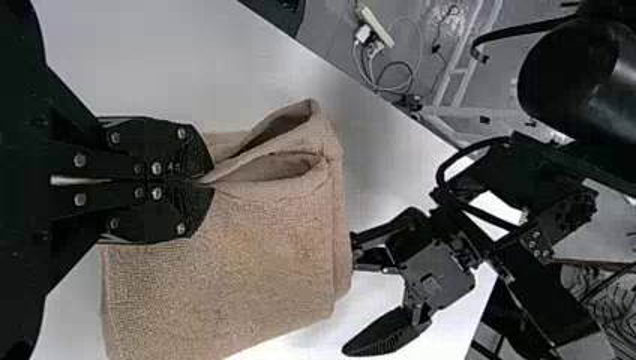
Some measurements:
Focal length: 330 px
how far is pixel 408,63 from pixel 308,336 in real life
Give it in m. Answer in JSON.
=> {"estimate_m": 1.345}
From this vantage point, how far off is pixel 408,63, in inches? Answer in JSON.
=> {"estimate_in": 57.2}
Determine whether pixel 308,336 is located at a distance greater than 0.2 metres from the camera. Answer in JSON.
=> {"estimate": true}
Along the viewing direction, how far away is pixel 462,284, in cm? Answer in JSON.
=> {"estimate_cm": 28.5}
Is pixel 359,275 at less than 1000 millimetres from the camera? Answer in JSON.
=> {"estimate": true}
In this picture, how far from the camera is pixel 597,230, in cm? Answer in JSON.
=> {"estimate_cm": 317.8}
